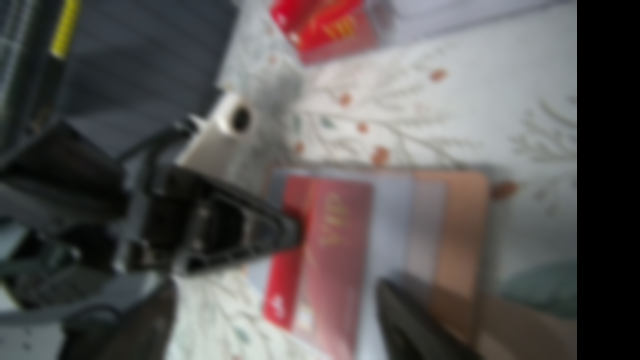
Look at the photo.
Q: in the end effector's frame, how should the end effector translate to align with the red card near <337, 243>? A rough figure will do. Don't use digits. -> three centimetres to the right; one centimetre up
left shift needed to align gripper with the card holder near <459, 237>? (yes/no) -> no
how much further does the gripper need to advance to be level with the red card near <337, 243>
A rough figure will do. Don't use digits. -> two centimetres
